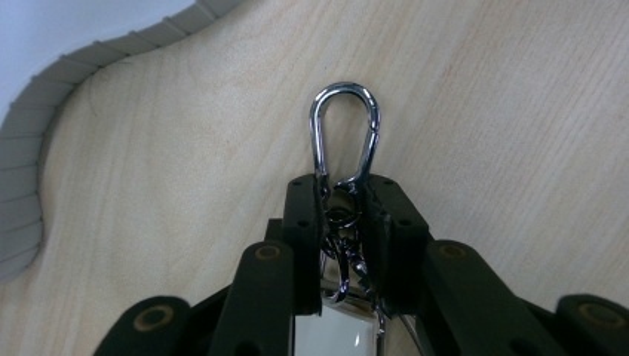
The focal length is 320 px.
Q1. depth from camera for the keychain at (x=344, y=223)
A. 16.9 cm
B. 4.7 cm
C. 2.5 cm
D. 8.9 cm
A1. D

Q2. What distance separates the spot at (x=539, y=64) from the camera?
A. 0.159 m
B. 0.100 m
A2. B

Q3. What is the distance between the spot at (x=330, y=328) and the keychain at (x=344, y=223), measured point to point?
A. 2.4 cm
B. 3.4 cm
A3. B

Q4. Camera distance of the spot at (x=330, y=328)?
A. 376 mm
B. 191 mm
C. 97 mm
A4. C

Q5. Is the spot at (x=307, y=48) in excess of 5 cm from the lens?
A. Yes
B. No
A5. A

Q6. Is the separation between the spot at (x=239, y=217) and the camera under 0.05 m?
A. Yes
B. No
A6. B

